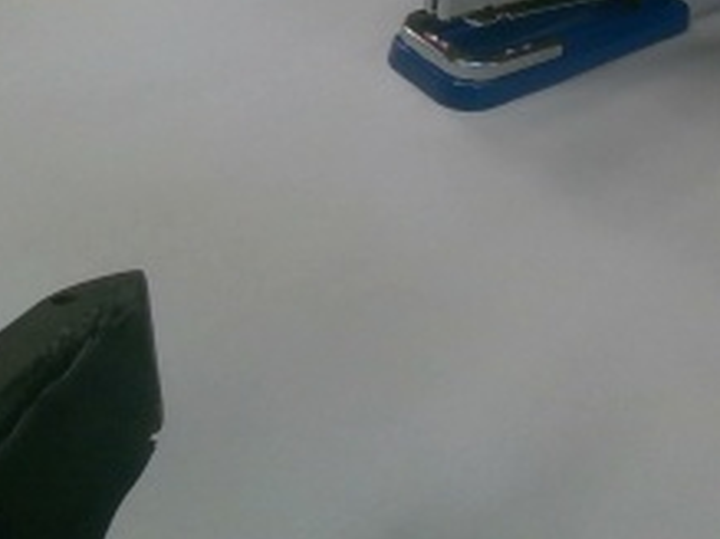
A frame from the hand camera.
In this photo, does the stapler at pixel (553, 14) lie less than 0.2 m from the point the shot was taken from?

no

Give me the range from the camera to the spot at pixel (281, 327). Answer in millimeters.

189

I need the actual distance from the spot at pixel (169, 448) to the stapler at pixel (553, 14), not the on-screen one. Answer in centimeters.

21.5

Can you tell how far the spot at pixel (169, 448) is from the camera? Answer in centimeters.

16.4

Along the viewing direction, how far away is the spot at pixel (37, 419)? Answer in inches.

2.7

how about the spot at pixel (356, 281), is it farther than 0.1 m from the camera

yes

